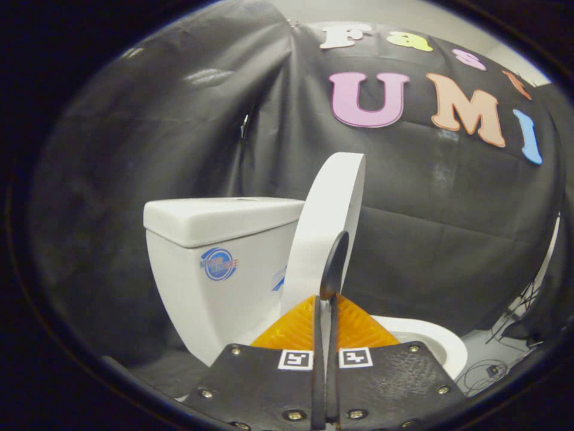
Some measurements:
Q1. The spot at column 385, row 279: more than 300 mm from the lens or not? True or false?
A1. True

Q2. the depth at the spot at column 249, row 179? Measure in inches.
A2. About 26.3 in

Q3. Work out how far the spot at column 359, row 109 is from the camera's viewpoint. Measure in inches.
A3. About 24.9 in

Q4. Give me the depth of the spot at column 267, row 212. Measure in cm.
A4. About 26.8 cm

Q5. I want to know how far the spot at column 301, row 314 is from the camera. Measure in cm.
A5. About 10.8 cm

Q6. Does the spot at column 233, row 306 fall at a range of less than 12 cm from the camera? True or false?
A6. False

